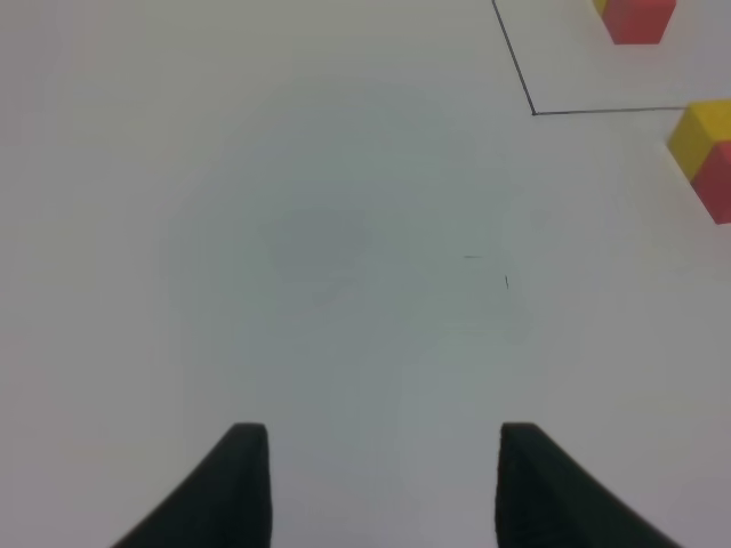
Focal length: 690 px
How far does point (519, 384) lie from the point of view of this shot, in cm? 31.7
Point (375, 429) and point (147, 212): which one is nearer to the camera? point (375, 429)
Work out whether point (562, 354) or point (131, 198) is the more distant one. point (131, 198)
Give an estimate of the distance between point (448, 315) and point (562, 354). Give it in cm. 5.6
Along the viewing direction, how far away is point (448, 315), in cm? 34.1
